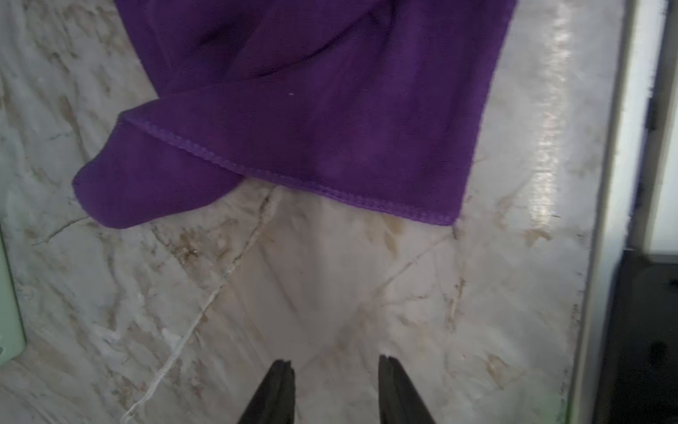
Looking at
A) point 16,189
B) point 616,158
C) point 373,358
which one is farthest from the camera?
point 16,189

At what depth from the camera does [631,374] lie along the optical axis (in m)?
0.149

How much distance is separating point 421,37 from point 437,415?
0.206 metres

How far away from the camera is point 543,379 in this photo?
172mm

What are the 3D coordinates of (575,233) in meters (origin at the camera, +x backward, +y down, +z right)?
(-0.149, 0.010, 0.117)

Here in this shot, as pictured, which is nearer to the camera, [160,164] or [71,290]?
[160,164]

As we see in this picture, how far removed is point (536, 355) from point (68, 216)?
13.12 inches

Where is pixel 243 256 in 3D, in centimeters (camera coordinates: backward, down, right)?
(-20.0, 2.7, -6.3)

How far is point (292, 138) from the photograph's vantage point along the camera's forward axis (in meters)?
0.166

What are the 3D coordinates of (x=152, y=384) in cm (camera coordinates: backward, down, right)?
(-25.6, 13.5, -15.6)

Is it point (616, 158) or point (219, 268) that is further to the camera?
point (219, 268)

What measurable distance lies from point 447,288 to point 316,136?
0.356 feet

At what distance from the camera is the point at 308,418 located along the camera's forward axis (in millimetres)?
222

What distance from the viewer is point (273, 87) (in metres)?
0.158

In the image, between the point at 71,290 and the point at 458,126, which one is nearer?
the point at 458,126

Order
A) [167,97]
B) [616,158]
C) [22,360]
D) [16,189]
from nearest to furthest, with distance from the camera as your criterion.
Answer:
[616,158]
[167,97]
[16,189]
[22,360]

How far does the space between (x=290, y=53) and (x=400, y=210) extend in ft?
0.313

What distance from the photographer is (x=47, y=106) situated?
0.691 feet

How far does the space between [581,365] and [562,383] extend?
1.5cm

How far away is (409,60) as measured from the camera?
14.3 centimetres

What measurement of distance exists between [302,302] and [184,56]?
15.6 cm

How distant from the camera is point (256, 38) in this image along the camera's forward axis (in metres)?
0.151

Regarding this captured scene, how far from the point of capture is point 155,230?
21.4 centimetres
